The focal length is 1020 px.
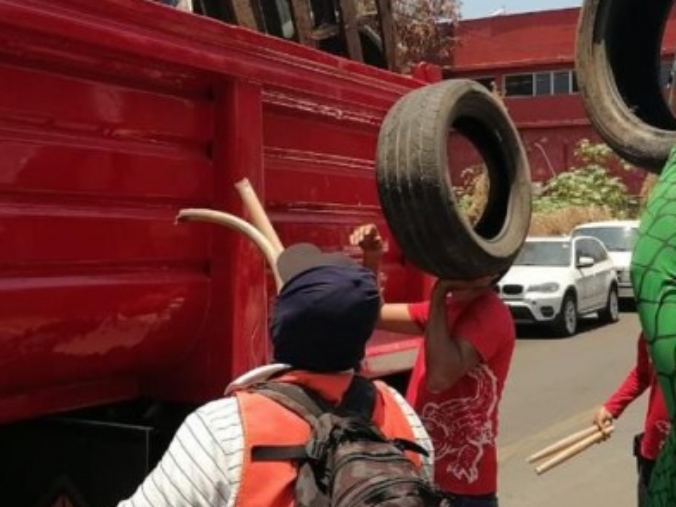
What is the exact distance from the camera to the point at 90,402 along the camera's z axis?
2693 mm

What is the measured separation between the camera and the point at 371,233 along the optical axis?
359cm

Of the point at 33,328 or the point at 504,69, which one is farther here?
the point at 504,69

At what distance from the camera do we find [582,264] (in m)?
16.2

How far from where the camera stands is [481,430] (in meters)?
3.50

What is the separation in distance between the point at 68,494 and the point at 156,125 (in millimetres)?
982

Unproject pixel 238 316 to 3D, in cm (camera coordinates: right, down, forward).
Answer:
(-27, 17, 286)

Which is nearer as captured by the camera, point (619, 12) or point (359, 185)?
point (619, 12)

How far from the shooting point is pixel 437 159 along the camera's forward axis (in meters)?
2.61

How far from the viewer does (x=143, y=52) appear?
2.53 meters

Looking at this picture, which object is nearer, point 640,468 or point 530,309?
point 640,468

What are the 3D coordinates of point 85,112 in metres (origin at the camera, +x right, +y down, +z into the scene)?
(-0.60, -0.33, 2.42)

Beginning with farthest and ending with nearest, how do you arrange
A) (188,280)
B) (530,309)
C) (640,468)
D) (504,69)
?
1. (504,69)
2. (530,309)
3. (640,468)
4. (188,280)

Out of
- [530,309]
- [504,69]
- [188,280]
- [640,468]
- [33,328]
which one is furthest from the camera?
[504,69]

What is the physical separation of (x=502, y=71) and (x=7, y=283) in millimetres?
37431

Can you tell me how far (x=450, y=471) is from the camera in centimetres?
349

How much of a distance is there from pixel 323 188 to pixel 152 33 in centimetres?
106

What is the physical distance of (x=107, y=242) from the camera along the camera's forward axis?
8.15 ft

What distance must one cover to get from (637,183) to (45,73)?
32.0 metres

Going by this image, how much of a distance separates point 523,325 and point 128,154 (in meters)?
14.0

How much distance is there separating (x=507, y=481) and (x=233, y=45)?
5.27m

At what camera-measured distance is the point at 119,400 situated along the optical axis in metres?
2.85

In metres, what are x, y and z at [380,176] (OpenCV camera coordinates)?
(0.11, -0.21, 2.71)
